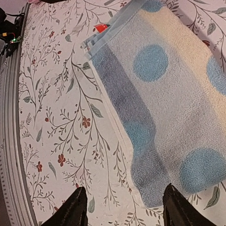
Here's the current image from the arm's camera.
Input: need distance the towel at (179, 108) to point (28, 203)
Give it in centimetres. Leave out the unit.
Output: 32.5
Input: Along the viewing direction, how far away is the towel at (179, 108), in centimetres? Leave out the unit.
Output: 13.6
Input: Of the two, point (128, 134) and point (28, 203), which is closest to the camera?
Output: point (128, 134)
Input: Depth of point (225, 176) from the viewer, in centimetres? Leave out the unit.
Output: 10.7
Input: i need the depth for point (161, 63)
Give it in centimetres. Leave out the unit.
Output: 15.9
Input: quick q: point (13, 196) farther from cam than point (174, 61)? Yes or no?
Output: yes
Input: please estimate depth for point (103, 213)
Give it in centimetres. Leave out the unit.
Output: 18.1
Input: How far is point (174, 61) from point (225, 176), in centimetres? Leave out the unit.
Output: 12.1
